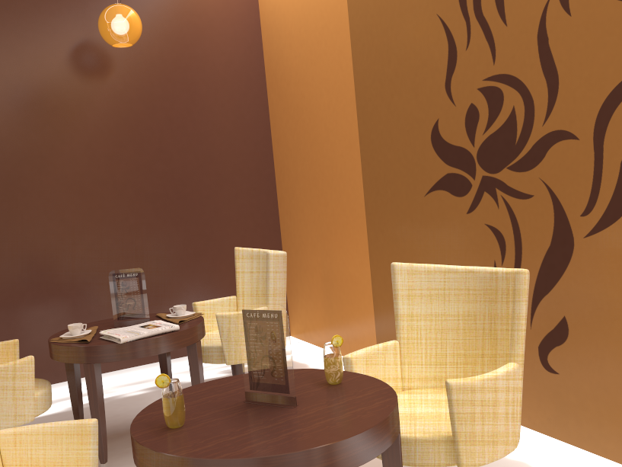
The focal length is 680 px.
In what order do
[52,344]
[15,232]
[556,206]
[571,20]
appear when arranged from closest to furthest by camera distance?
[571,20], [556,206], [52,344], [15,232]

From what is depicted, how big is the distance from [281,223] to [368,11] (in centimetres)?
220

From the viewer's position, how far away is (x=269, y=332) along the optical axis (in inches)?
87.2

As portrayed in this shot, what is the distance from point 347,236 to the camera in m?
4.82

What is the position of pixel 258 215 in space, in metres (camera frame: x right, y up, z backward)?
(-0.45, 0.16, -5.84)

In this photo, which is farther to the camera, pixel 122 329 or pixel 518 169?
pixel 122 329

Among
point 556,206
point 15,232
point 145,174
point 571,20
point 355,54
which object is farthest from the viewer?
point 145,174

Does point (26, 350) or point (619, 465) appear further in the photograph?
point (26, 350)

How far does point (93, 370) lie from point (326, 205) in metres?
2.20

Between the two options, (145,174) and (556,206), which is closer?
(556,206)

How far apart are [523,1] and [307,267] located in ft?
9.65

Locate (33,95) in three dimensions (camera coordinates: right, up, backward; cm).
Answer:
(-204, 101, -500)

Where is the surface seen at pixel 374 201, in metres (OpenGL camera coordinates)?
(0.42, 0.21, -4.42)

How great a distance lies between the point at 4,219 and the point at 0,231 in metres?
0.10

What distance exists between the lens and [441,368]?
294cm

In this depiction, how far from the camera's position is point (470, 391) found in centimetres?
231

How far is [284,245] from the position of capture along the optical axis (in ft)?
19.3

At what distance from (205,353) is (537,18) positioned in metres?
2.69

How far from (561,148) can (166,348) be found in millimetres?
2198

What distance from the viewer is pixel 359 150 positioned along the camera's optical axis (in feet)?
14.9

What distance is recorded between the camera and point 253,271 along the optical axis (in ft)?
15.6

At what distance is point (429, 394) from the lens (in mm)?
2859

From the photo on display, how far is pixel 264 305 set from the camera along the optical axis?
221 centimetres
